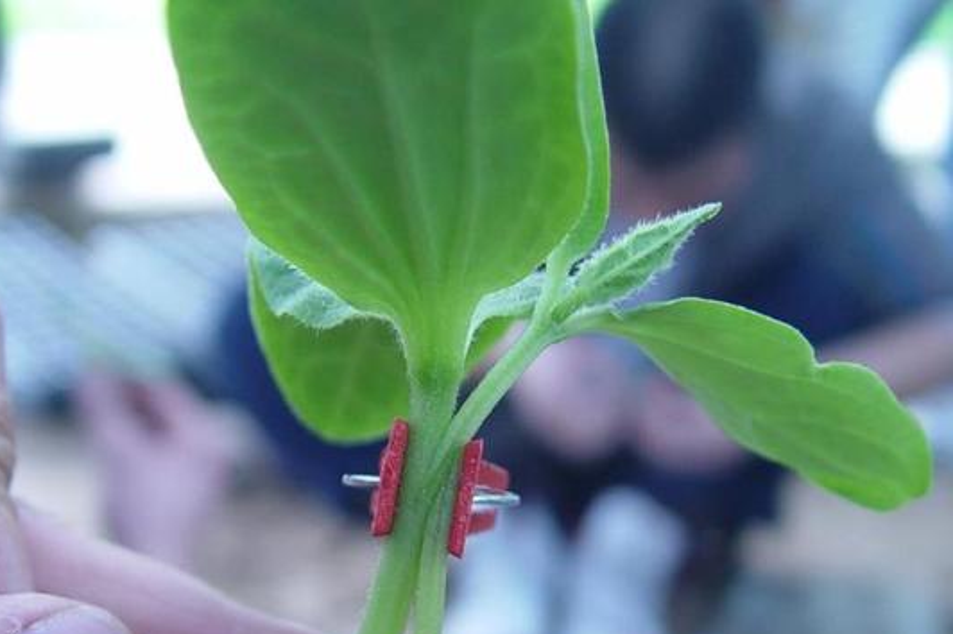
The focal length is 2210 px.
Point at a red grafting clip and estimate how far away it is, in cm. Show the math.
Pixel: (389, 479)
Edges: (378, 536), (402, 419)
Apparent size = sqrt((402 - 378)^2 + (536 - 419)^2) = 119 px
Physical size ≈ 1.3 cm
Distance = focal length * physical size / apparent size = 2210 * 1.3 / 119 = 24.1 cm
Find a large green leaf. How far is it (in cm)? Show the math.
Pixel: (787, 396)
Edges: (608, 314), (927, 482)
Apparent size = sqrt((927 - 608)^2 + (482 - 314)^2) = 361 px
Physical size ≈ 4.1 cm
Distance = focal length * physical size / apparent size = 2210 * 4.1 / 361 = 25.1 cm
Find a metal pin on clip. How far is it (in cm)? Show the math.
Pixel: (468, 489)
Edges: (344, 475), (518, 502)
Apparent size = sqrt((518 - 344)^2 + (502 - 475)^2) = 176 px
Physical size ≈ 1.9 cm
Distance = focal length * physical size / apparent size = 2210 * 1.9 / 176 = 23.9 cm
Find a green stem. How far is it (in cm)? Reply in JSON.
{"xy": [394, 566], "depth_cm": 24.1}
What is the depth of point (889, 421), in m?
0.251
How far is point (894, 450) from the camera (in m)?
0.255
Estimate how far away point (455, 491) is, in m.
0.240
